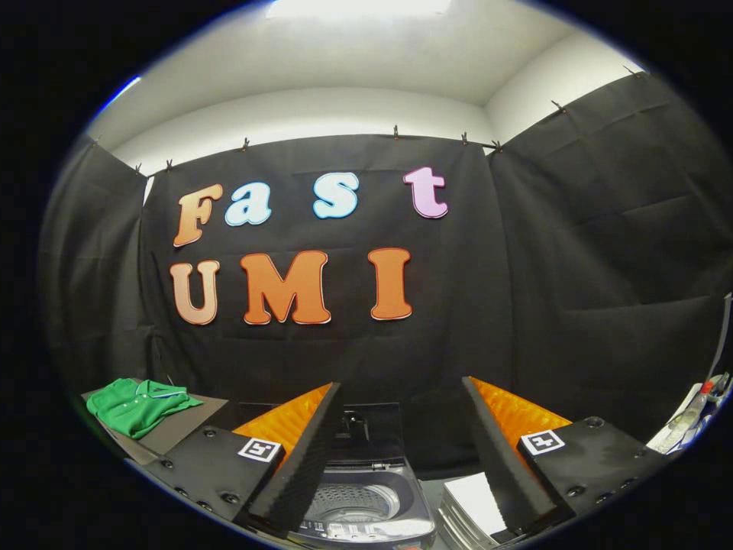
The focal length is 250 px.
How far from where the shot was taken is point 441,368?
101.7cm

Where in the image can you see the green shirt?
(136, 404)

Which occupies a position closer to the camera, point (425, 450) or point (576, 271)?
point (576, 271)

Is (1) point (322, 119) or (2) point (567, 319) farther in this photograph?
(1) point (322, 119)

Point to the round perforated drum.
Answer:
(351, 503)

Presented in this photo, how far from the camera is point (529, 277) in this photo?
997 mm

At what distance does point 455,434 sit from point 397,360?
0.575 meters

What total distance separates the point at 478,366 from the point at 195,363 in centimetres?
143.5

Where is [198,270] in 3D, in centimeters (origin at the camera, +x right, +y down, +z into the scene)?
(-84.4, -3.4, 104.3)

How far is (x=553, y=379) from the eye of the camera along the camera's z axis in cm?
76.3

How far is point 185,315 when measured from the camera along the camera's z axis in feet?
3.338

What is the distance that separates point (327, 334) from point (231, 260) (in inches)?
23.50

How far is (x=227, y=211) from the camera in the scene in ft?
3.643

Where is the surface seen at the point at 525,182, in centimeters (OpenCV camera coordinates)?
(83.1, -59.1, 106.0)

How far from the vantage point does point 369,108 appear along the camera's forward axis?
150.7 centimetres

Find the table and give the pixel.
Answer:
(186, 428)

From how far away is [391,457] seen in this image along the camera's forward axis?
45.7 centimetres

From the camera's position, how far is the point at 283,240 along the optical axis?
1.086 metres

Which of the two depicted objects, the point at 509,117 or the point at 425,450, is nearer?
the point at 425,450

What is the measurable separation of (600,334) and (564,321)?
19.1 cm
